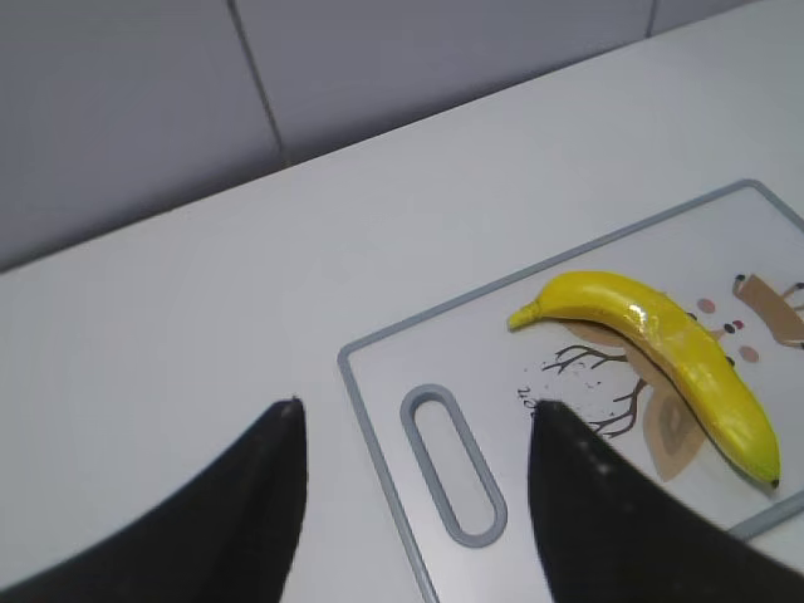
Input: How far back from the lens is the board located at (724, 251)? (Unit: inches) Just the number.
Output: 18.1
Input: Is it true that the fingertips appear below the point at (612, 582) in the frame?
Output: no
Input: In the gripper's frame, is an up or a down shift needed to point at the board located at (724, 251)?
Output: down
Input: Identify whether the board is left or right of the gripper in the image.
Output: right
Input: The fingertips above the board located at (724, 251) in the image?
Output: no
